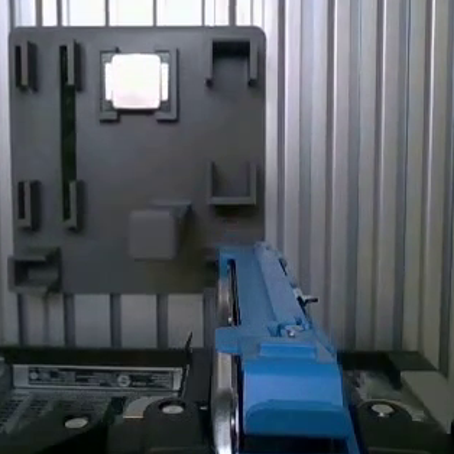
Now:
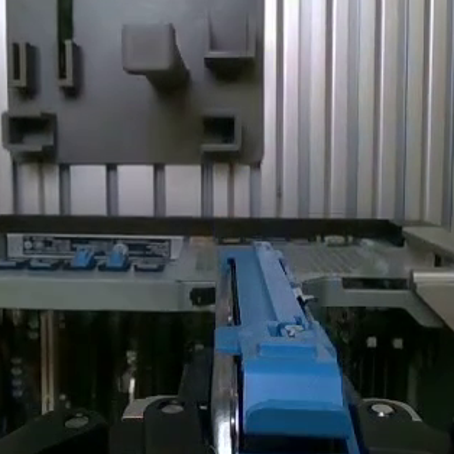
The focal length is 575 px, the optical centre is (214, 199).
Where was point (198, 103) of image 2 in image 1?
[200, 237]
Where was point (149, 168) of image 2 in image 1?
[152, 297]
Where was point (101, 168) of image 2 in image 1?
[105, 296]
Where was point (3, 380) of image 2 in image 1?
out of view
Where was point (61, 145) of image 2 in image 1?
[65, 277]
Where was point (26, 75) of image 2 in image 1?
[31, 214]
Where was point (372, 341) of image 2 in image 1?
out of view
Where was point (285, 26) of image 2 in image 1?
[286, 160]
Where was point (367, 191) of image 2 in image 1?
[366, 320]
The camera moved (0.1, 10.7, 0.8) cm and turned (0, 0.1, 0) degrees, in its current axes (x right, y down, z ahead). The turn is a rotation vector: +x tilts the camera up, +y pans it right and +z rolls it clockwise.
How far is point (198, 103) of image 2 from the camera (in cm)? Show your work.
Match in image 1: (200, 237)
Lens distortion: small
Without the rotation = (200, 237) rotated by (0, -0.1, 0) degrees = (199, 237)
Disparity in y = 237 - 103 = 134 px
Pixels from centre = 237 - 199 = 38 px
Depth = (focal length * move down - pixels from centre * move ahead) / disparity = (575 * 10.7 - 38 * 0.8) / 134 = (6152.5 - 30.4) / 134 = 6122.1 / 134 = 45.7 cm
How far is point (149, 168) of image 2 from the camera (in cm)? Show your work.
Match in image 1: (152, 297)
Lens distortion: small
Without the rotation = (152, 297) rotated by (0, -0.1, 0) degrees = (151, 297)
Disparity in y = 297 - 168 = 129 px
Pixels from centre = 297 - 199 = 98 px
Depth = (focal length * move down - pixels from centre * move ahead) / disparity = (575 * 10.7 - 98 * 0.8) / 129 = (6152.5 - 78.4) / 129 = 6074.1 / 129 = 47.1 cm
